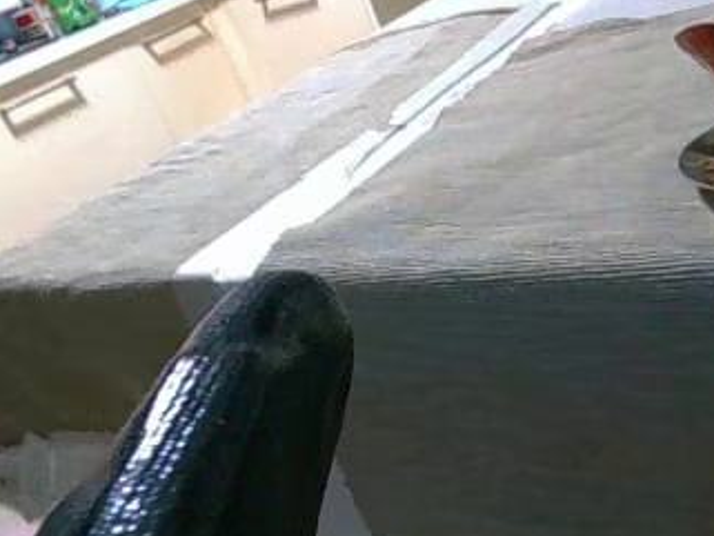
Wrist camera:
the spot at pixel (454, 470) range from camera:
0.283 m
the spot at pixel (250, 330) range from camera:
0.085 m
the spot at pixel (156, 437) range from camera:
0.070 m
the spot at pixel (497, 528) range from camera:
0.288 m
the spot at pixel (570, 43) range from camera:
0.415 m
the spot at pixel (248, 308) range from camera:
0.089 m
